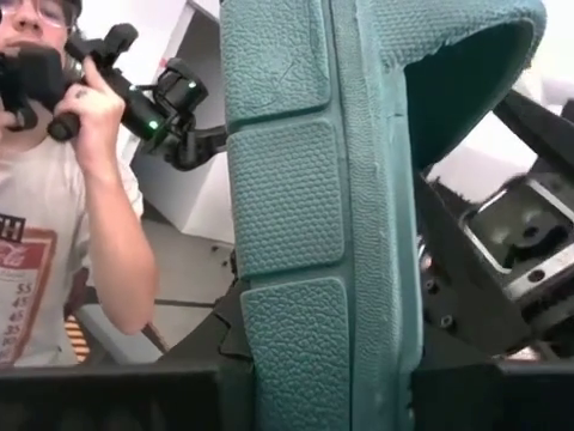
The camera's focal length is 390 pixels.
Which object, point (x=394, y=238) or point (x=529, y=303), has more distance to the camera? Point (x=529, y=303) is the farther one.
Figure out whether point (x=280, y=54) or point (x=165, y=196) is nearer the camera. The nearer one is point (x=280, y=54).
What's the 3D distance point (x=116, y=388) to point (x=280, y=54)? ~58 mm
So how far away from us is point (x=323, y=360) in this picture? Close to 63 mm.
What's the depth to point (x=116, y=388)? It's roughly 34 mm from the lens.
Point (x=262, y=204): more than 100 mm from the lens or not? no
